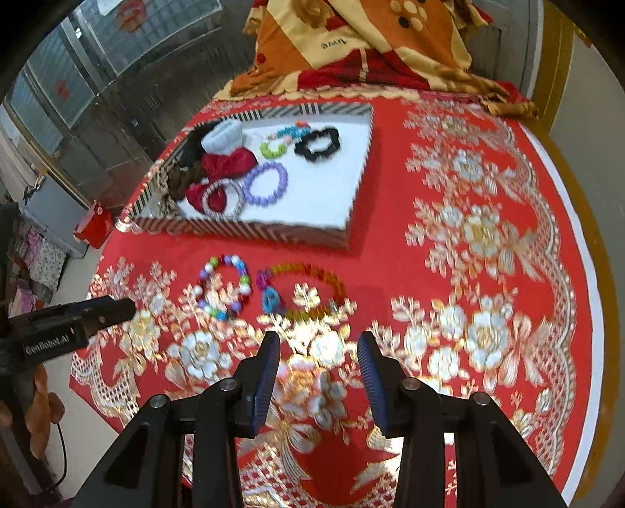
Is it the spot at pixel <331, 371> or the spot at pixel <239, 108> that's farther from the camera? Format: JSON
=> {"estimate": "spot at pixel <239, 108>"}
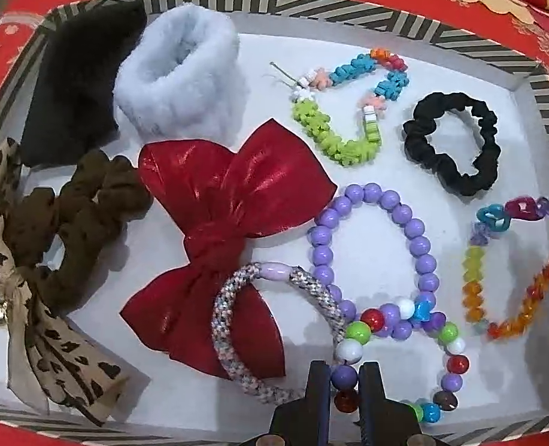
Is it the spot at pixel <424, 125> or the spot at pixel <66, 187> that's farther from the camera? Format: JSON
=> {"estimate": "spot at pixel <424, 125>"}
